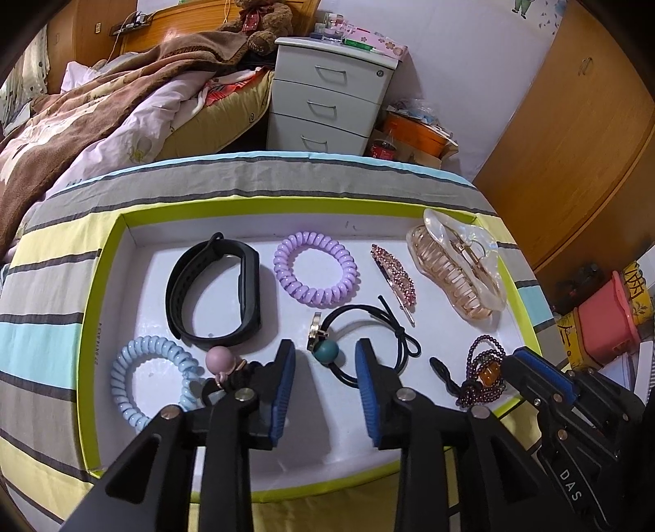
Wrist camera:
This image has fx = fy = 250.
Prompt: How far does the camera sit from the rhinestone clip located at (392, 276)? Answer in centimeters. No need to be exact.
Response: roughly 17 cm

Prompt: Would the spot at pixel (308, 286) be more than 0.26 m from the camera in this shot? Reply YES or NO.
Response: NO

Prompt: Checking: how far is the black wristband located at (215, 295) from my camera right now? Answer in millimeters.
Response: roughly 138 mm

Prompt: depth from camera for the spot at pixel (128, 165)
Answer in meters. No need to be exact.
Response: roughly 0.32 m

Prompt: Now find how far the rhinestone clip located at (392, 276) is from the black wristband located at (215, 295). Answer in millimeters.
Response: roughly 115 mm

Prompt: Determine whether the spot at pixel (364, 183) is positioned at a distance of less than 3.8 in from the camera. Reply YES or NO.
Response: NO

